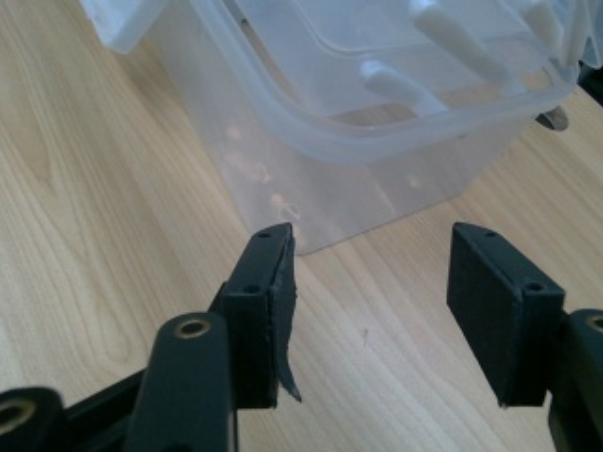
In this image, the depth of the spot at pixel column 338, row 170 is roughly 181mm.
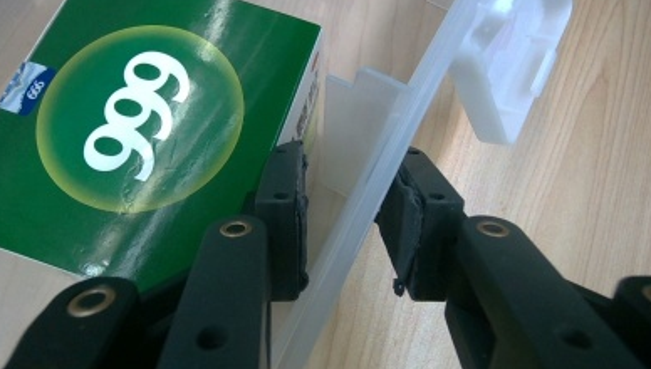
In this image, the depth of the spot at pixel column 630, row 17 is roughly 207mm.
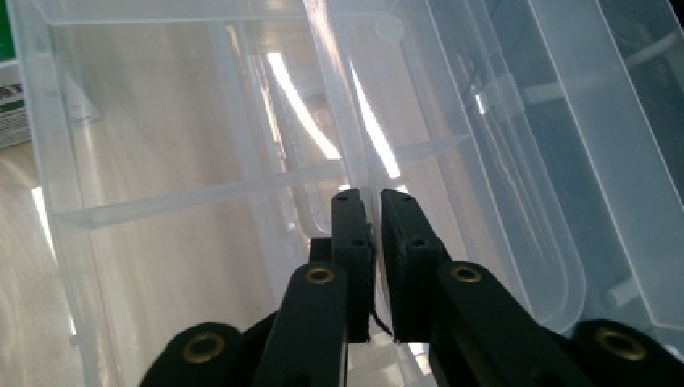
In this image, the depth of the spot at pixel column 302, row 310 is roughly 63mm.
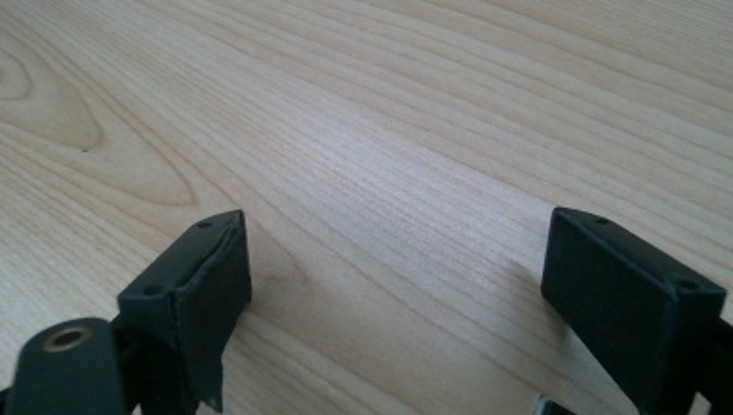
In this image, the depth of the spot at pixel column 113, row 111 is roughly 132mm.
